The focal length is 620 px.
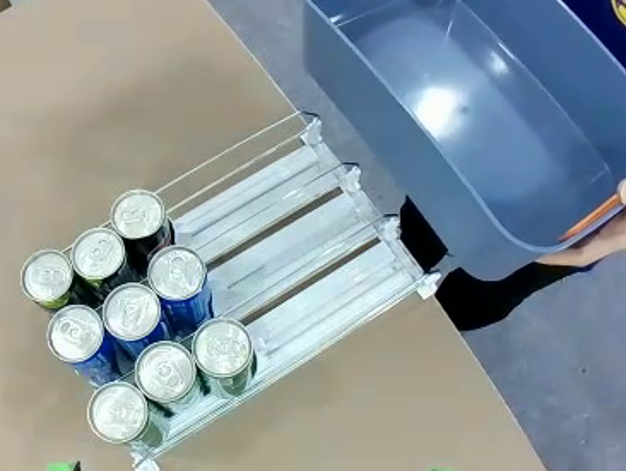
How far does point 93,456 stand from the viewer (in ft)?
1.932

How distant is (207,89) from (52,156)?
215 mm

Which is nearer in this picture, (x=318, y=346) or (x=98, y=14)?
(x=318, y=346)

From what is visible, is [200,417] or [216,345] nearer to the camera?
[216,345]

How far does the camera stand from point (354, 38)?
55.3 centimetres

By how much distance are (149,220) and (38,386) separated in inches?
9.18

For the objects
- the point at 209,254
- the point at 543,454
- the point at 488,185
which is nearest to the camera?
the point at 488,185

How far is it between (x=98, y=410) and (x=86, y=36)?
552 millimetres

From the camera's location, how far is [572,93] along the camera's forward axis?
505mm

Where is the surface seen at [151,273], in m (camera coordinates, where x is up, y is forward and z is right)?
(-0.032, 0.527, -0.141)

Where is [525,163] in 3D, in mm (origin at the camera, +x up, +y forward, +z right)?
(64, 508, 183)

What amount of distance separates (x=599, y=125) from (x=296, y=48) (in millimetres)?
1508

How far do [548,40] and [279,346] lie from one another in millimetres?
407

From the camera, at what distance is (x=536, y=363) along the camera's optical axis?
161.7 centimetres

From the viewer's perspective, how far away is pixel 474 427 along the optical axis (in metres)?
0.640

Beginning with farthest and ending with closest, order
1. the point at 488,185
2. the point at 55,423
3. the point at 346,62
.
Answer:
the point at 55,423 → the point at 488,185 → the point at 346,62

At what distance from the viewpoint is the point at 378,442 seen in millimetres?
624

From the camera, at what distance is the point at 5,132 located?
730 millimetres

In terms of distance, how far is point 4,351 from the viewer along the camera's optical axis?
0.622 m

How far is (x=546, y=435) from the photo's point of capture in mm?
1541

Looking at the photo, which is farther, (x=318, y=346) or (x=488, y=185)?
(x=318, y=346)

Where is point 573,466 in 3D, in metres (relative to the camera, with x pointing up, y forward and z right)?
(-0.607, 1.518, 0.736)

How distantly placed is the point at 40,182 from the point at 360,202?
15.28 inches
